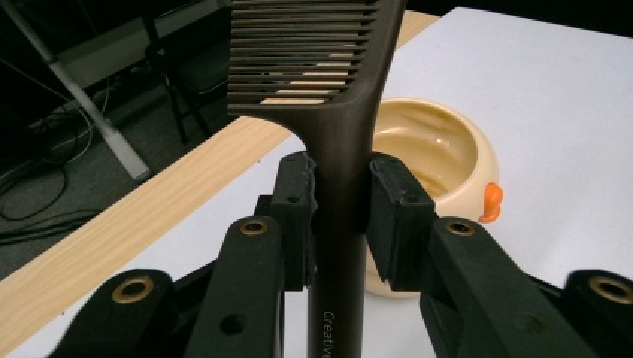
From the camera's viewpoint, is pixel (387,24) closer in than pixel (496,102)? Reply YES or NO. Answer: YES
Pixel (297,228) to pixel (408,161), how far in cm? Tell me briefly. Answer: Close to 17.6 centimeters.
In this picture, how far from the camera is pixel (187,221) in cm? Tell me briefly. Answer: 28.7 centimeters from the camera.
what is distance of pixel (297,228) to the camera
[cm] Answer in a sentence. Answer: It's 7.8 centimeters away.
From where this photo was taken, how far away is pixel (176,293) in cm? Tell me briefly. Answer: 6.6 centimeters, roughly.
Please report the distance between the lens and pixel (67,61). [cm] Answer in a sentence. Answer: It's roughly 120.7 centimeters from the lens.
